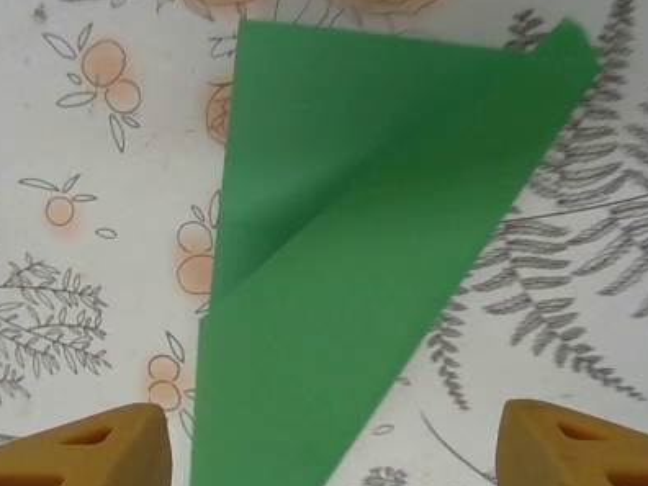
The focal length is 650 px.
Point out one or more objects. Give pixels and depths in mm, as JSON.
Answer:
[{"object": "paper plane", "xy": [346, 287], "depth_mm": 166}]

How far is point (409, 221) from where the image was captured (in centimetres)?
16.0

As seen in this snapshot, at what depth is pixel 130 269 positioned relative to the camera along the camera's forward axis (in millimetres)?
177

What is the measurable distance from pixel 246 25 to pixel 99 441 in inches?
4.34

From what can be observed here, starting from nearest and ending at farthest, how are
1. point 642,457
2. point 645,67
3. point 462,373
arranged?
point 642,457 < point 645,67 < point 462,373

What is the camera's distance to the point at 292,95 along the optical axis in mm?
160

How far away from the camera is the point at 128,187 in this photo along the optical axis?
0.17 metres

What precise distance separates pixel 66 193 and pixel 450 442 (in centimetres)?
12.3

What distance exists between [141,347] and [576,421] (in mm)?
128

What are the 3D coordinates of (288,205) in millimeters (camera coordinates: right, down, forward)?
(-9, -10, 164)

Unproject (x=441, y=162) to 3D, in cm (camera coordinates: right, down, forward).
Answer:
(2.9, -2.0, 15.6)

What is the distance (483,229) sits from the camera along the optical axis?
0.521 feet

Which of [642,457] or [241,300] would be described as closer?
[642,457]

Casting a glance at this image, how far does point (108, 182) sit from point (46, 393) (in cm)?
6.6

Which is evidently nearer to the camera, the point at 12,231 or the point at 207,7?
the point at 207,7

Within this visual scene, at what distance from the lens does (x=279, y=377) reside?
173 millimetres

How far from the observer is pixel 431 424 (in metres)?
0.17

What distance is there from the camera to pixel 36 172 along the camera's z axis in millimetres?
176
